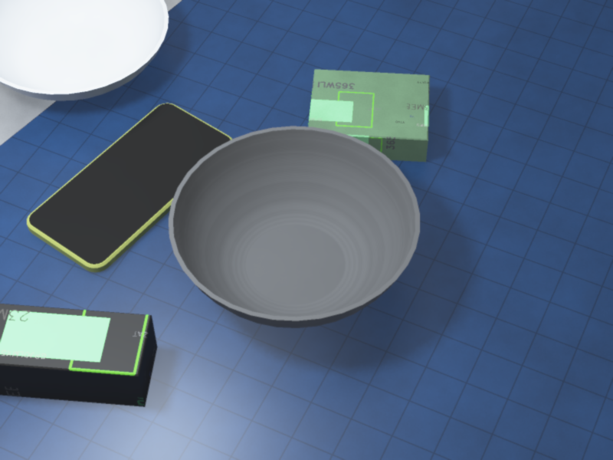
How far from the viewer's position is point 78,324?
76.8 centimetres

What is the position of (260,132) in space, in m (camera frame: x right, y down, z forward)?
(-0.032, -0.068, 0.850)

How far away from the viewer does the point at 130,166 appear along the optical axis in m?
0.892

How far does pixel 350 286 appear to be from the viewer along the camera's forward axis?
0.826m

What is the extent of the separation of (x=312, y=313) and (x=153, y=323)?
106 millimetres

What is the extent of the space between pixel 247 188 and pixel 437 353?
0.179 metres

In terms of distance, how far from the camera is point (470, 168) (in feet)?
2.953

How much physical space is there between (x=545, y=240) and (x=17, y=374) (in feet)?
1.217

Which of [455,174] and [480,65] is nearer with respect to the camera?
[455,174]

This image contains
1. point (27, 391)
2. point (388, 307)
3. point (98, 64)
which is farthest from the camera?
point (98, 64)

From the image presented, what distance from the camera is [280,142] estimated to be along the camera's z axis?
85.6 cm

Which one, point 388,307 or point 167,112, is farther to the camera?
point 167,112

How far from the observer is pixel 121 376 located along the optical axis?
0.746 metres

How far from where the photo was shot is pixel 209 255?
2.716 ft

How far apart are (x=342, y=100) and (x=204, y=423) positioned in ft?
0.909

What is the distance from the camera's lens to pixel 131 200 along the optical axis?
0.871 meters

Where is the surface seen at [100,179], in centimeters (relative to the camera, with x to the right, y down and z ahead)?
(-14.9, -3.7, 88.5)
